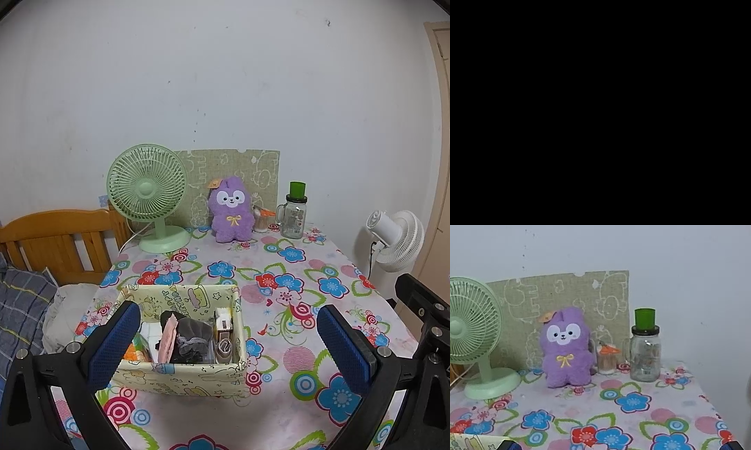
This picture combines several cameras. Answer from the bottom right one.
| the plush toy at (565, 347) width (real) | 12.7cm |
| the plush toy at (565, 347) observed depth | 67.8cm |
